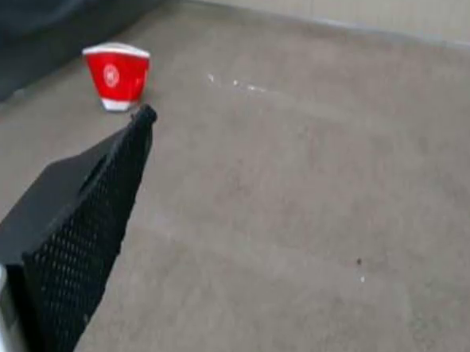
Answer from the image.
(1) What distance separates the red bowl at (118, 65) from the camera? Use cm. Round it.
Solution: Somewhere near 86 centimetres.
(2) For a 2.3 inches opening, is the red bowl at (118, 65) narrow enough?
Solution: Nope
